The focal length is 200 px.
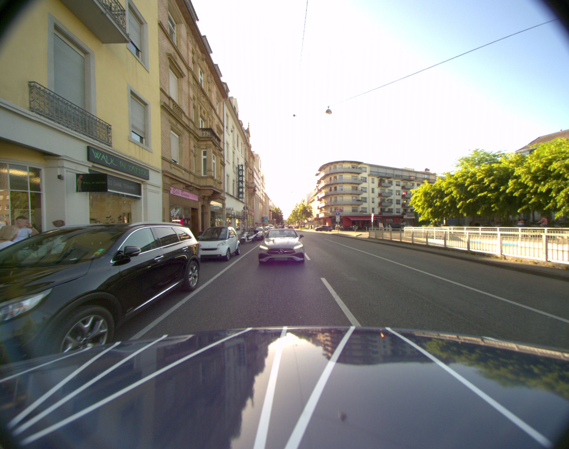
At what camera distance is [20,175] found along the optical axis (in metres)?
6.56

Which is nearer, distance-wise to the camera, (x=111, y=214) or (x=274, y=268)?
(x=274, y=268)

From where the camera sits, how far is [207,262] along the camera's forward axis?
843 cm

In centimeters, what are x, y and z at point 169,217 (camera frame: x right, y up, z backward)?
(-668, 54, -1148)

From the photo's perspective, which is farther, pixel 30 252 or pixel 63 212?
pixel 63 212

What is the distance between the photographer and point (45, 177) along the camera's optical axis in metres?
6.05

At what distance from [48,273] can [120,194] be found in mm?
7674

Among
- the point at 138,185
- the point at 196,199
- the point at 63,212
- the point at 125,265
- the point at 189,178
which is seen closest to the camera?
the point at 125,265

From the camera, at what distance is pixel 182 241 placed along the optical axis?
4.86 m

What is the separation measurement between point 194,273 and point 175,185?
28.8 ft

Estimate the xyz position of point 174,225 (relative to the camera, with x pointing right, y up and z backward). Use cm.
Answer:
(-710, 9, -1273)

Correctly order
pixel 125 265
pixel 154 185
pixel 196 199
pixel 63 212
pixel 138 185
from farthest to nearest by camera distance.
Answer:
pixel 196 199 > pixel 154 185 > pixel 138 185 > pixel 63 212 > pixel 125 265

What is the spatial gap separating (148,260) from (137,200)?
26.6 ft

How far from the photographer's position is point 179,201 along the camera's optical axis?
12788 mm

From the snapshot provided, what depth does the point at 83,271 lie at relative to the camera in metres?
2.45

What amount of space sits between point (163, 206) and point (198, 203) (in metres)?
4.39

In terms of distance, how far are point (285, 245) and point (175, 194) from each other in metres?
8.62

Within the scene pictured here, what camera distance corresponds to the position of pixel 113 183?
835cm

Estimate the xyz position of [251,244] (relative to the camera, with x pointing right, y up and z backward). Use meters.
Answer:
(-3.16, -1.60, -18.35)

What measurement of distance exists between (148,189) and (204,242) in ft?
14.1

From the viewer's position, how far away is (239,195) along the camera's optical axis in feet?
91.7

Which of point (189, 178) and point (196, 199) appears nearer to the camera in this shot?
point (189, 178)

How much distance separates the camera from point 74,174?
6435 millimetres
